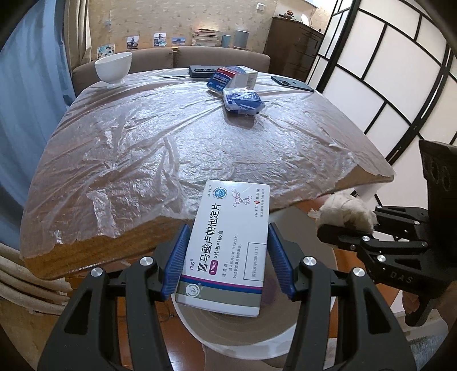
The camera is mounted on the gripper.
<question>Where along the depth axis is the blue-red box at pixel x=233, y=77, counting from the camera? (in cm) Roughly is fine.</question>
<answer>27cm</answer>
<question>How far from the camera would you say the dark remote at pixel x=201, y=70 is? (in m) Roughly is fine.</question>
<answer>0.33m</answer>
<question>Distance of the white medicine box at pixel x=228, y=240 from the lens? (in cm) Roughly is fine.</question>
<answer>11cm</answer>
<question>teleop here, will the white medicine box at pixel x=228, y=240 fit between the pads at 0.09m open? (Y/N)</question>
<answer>Y</answer>
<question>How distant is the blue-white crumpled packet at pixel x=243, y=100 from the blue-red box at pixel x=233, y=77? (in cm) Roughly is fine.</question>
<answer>8cm</answer>
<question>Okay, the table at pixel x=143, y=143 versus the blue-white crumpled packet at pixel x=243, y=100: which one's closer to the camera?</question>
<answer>The table</answer>
